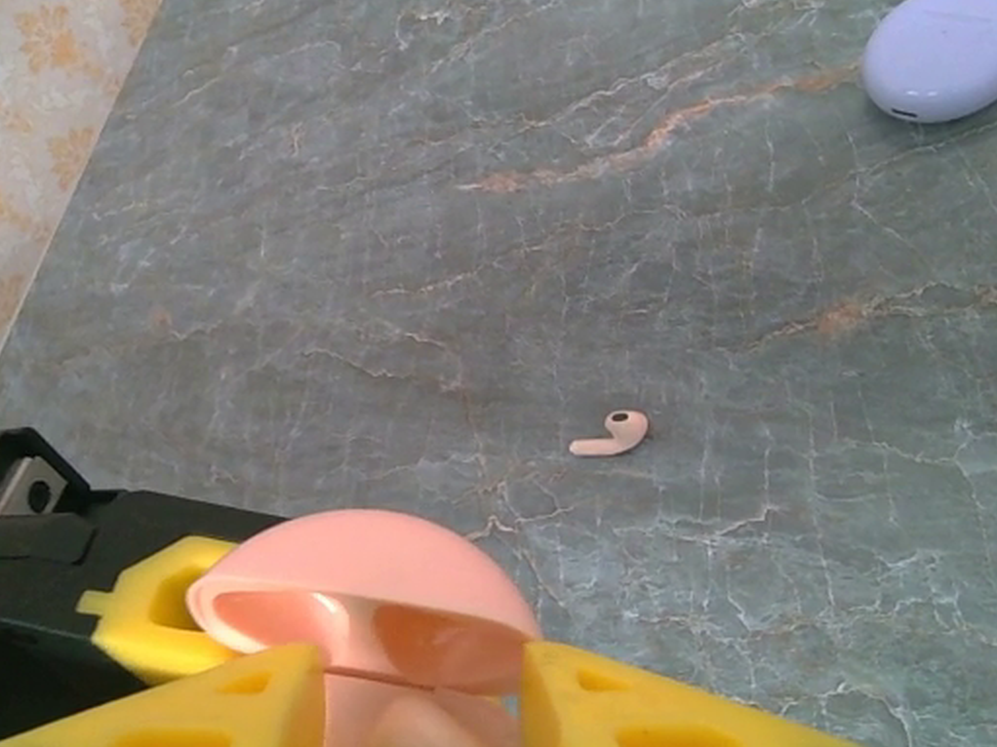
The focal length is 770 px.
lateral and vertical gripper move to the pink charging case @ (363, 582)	0.7 cm left / 1.0 cm up.
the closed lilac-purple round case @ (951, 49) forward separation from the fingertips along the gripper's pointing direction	21.2 cm.
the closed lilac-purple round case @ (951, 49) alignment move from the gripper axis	17.9 cm right / 6.4 cm up.
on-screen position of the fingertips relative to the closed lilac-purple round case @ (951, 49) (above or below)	Below.
